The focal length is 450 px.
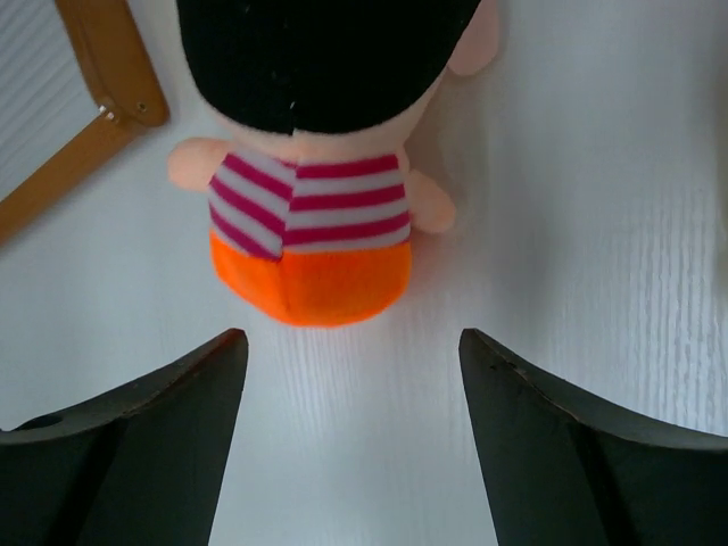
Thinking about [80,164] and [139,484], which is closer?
[139,484]

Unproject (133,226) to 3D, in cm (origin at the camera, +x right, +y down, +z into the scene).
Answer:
(-14.3, -3.1, 27.5)

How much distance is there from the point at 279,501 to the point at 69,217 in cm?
23.0

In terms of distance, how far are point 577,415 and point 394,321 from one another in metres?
0.137

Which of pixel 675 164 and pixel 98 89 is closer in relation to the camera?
pixel 675 164

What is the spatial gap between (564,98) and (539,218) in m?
0.047

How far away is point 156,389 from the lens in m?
0.091

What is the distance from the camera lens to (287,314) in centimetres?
16.8

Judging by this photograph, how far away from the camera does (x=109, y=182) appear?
0.279 m

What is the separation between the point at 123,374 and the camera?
310 mm

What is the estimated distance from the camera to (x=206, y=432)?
0.358 ft

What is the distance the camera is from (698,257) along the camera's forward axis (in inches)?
6.38

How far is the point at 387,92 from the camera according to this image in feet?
0.471

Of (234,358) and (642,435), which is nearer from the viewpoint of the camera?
(642,435)

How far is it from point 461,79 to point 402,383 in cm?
14.0

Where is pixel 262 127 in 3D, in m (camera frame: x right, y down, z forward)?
(-0.033, -0.049, 0.146)

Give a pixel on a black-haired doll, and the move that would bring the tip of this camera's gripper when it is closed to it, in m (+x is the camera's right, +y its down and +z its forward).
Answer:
(309, 199), offset (-0.015, -0.047, 0.005)

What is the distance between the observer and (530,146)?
0.590 ft
